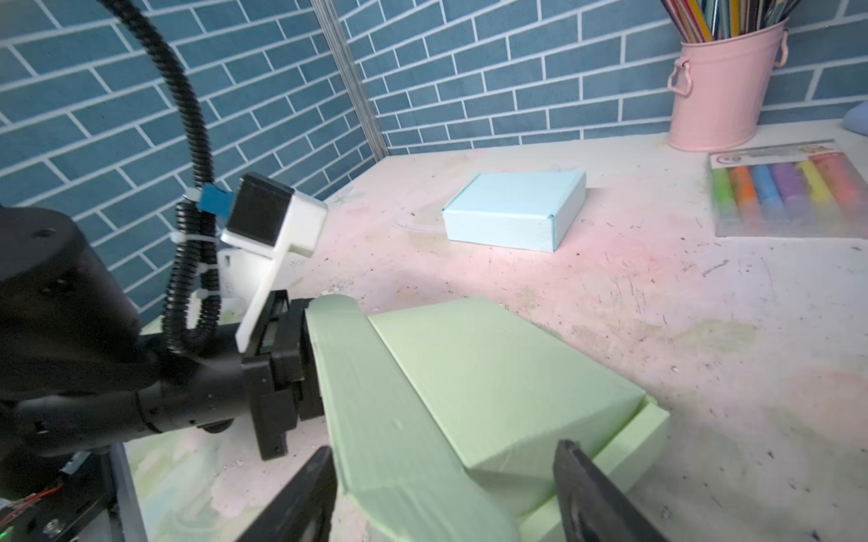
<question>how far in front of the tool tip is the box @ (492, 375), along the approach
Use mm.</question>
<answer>The box @ (492, 375): 63 mm.</answer>
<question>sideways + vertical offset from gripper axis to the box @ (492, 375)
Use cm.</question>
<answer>Go 2.9 cm to the right and 2.7 cm down.</answer>
